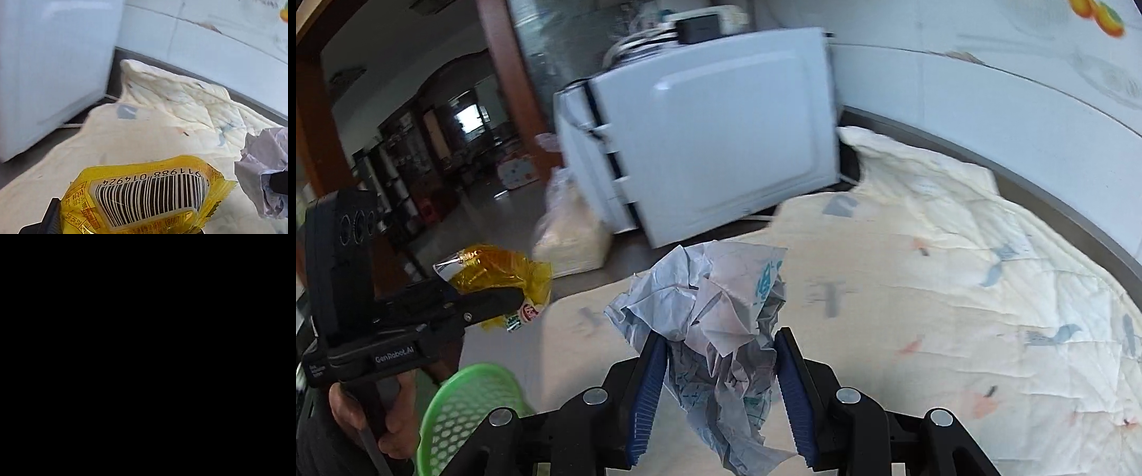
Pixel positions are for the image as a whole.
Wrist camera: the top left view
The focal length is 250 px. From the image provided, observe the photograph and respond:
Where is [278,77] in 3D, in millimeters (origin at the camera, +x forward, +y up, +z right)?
(476, 90, 294)

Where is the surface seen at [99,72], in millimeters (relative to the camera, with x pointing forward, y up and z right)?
(473, 88, -85)

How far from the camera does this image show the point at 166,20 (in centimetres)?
51.1

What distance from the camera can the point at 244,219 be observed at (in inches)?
13.50

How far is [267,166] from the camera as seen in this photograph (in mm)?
179

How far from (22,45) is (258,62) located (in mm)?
448

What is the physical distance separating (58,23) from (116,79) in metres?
0.276

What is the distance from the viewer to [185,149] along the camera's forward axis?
0.464 meters

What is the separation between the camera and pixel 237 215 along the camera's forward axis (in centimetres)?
34.8

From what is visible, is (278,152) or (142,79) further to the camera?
(142,79)

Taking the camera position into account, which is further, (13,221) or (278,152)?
(13,221)

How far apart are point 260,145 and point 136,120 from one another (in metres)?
0.313

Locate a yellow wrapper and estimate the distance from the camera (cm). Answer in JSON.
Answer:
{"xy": [141, 203], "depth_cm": 8.8}

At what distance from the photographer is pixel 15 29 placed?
0.228m

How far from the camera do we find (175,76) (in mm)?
472

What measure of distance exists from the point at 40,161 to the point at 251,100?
1.424 feet

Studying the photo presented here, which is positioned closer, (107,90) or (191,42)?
(191,42)

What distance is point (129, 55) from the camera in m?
0.543
